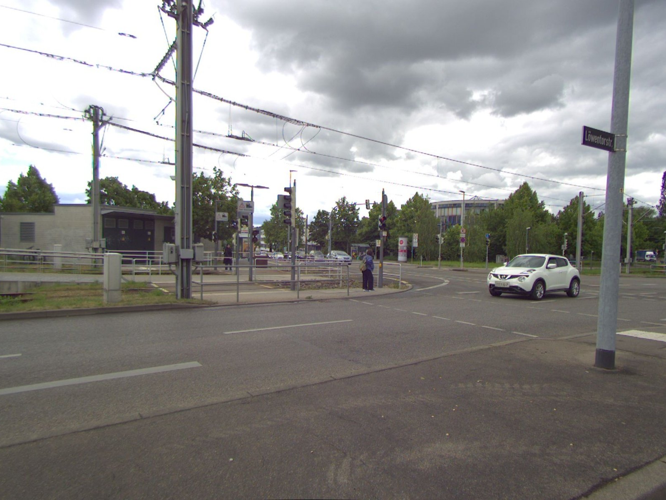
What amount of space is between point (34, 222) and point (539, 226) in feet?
193

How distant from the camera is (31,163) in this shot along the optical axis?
40.3 m

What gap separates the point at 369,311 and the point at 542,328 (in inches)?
143

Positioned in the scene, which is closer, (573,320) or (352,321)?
(352,321)

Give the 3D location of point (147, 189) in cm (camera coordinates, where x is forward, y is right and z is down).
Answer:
(5989, -2767, -867)

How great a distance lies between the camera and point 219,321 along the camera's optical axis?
8106 millimetres

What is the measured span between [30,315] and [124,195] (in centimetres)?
4614

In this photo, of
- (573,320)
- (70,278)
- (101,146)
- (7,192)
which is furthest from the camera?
(7,192)

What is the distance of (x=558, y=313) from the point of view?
10.3 metres

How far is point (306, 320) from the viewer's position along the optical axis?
8.32m

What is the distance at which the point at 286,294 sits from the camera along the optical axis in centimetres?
1249

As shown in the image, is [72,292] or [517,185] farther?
[517,185]

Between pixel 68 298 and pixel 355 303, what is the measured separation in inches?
288

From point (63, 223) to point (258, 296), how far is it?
21.8 metres

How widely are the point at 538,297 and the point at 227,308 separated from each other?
10.4 m

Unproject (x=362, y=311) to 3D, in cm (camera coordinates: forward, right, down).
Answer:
(985, 69, 142)

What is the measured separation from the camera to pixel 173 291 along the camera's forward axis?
36.1ft

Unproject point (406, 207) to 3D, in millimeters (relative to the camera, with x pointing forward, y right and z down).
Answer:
(74225, 12982, -7346)

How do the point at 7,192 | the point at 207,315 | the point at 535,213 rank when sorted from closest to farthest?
the point at 207,315
the point at 7,192
the point at 535,213

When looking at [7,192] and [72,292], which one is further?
[7,192]

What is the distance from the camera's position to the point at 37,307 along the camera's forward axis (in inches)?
325

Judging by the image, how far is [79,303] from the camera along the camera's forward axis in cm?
896

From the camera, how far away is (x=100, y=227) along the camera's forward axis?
26158mm
